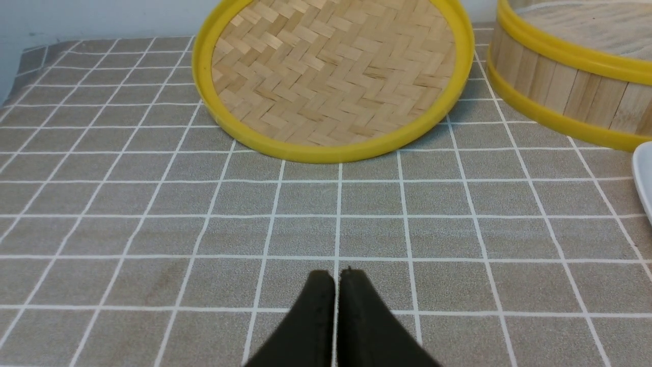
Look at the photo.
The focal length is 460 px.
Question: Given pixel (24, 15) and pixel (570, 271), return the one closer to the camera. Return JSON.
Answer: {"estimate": "pixel (570, 271)"}

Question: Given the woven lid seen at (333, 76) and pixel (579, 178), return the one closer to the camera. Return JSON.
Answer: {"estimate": "pixel (579, 178)"}

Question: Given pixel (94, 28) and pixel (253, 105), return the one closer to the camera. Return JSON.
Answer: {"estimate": "pixel (253, 105)"}

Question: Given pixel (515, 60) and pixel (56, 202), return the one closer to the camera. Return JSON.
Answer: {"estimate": "pixel (56, 202)"}

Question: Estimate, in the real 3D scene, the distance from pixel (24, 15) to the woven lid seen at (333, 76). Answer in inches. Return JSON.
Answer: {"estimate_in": 15.0}

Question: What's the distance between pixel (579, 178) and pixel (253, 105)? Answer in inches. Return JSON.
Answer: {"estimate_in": 10.1}

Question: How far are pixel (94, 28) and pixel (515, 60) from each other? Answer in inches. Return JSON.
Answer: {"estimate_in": 18.1}

